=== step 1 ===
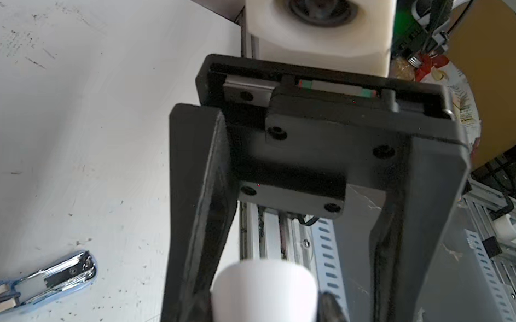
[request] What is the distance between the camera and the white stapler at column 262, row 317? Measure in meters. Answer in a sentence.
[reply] The white stapler at column 262, row 317 has a depth from the camera of 0.082 metres.
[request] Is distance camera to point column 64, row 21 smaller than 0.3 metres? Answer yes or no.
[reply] no
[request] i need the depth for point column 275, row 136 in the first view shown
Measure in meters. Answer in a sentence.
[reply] The camera is separated from point column 275, row 136 in the first view shown by 0.147 metres.
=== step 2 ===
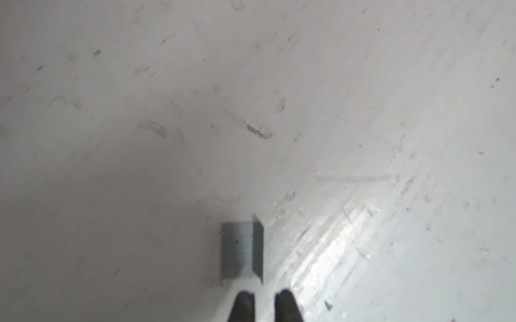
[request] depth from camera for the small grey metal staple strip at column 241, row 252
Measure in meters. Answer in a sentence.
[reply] The small grey metal staple strip at column 241, row 252 appears at a camera distance of 0.122 metres.
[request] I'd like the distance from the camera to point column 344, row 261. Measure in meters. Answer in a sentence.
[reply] The range from the camera to point column 344, row 261 is 0.129 metres.
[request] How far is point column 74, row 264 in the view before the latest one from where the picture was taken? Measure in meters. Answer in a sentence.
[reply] The estimated depth of point column 74, row 264 in the view before the latest one from the camera is 0.322 metres.
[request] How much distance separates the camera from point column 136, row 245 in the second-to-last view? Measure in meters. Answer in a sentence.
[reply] Point column 136, row 245 in the second-to-last view is at a depth of 0.367 metres.
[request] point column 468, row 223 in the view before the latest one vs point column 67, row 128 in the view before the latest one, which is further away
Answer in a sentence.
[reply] As for point column 468, row 223 in the view before the latest one and point column 67, row 128 in the view before the latest one, the farther away is point column 468, row 223 in the view before the latest one.
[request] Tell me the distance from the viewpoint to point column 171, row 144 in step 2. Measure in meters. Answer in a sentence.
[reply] The camera depth at point column 171, row 144 in step 2 is 0.113 metres.
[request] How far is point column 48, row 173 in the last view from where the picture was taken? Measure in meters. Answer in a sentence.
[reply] From where the picture was taken, point column 48, row 173 in the last view is about 0.108 metres away.
